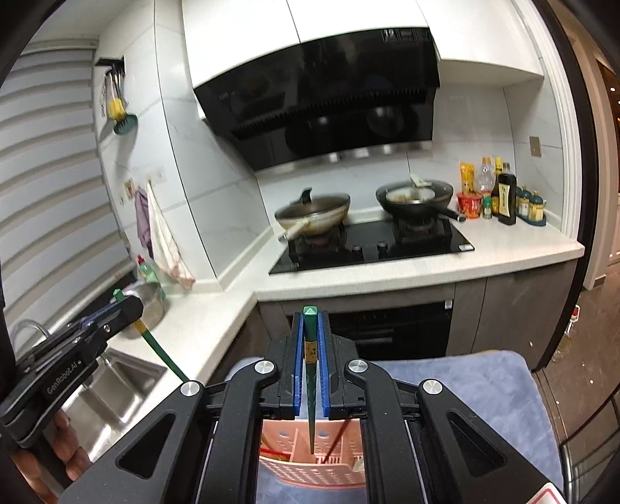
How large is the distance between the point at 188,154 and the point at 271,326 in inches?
28.02

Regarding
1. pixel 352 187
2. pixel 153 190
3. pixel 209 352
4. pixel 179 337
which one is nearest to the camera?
pixel 209 352

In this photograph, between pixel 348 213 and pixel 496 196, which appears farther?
pixel 348 213

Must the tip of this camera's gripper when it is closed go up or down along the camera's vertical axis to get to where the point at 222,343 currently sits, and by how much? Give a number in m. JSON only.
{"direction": "down", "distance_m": 0.192}

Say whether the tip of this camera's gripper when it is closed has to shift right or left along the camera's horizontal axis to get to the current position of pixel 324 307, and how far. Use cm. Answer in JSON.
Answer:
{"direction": "right", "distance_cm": 4.2}

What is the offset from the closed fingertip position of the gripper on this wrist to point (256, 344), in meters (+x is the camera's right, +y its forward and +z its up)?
(-0.194, 0.667, -0.260)

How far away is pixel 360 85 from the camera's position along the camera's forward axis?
0.66 m

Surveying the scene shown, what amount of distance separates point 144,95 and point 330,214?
33.86 inches

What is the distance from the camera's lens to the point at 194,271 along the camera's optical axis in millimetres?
841

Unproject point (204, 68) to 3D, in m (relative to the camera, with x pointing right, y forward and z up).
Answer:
(-0.410, 0.631, 0.738)

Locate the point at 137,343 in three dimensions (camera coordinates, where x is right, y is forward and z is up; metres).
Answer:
(-0.607, 0.637, -0.289)

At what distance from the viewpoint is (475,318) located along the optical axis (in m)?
0.70

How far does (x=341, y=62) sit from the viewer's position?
0.59 m

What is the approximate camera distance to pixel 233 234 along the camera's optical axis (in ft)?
3.20

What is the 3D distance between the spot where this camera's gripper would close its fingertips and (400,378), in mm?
401

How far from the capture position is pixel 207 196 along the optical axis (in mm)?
824

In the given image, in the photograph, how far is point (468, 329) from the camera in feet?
2.38

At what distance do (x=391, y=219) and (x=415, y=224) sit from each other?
25.0 centimetres

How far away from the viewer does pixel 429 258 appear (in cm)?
72.5

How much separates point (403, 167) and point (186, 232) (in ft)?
3.30

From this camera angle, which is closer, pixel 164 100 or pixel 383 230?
pixel 164 100

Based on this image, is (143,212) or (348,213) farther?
(348,213)

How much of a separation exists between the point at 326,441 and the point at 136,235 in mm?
1028

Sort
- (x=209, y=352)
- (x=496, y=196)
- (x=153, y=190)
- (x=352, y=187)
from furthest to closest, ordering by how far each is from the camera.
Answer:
(x=352, y=187)
(x=496, y=196)
(x=153, y=190)
(x=209, y=352)

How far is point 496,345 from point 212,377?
105.1 centimetres

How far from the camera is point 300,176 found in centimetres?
117.9

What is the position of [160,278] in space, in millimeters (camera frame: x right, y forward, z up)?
(-661, 902, -81)
